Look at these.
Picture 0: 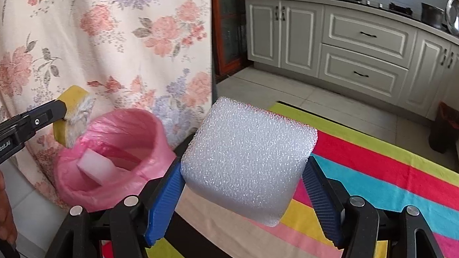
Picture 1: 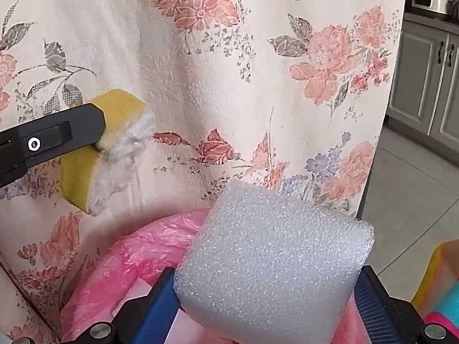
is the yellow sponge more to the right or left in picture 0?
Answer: left
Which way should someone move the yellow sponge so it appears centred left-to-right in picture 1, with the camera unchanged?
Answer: right
